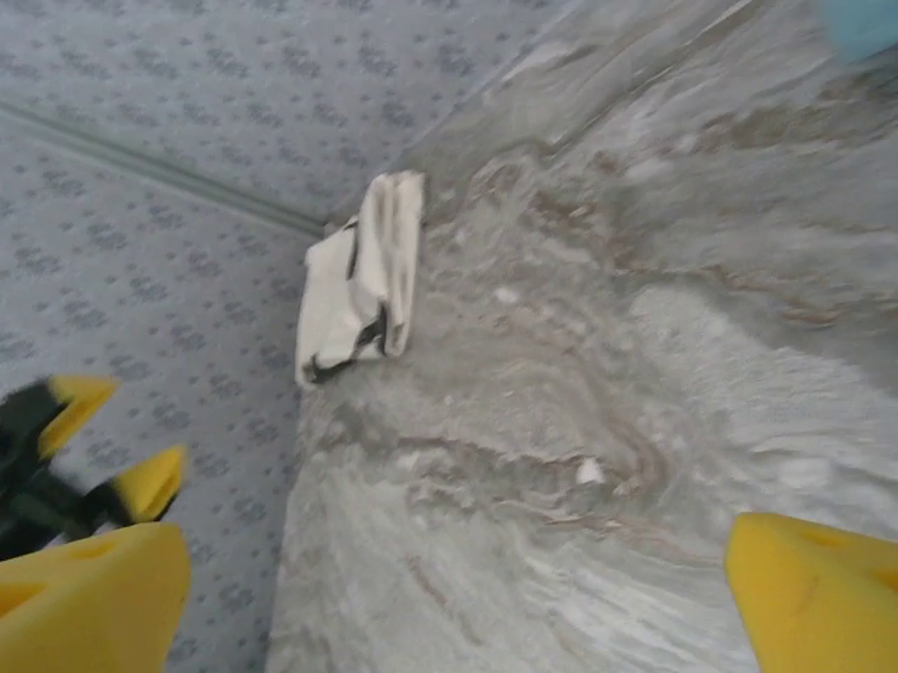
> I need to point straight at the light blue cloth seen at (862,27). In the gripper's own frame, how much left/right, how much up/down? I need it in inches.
right by 7.7 in, up by 3.7 in
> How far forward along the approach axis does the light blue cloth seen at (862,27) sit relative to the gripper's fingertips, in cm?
22.9 cm
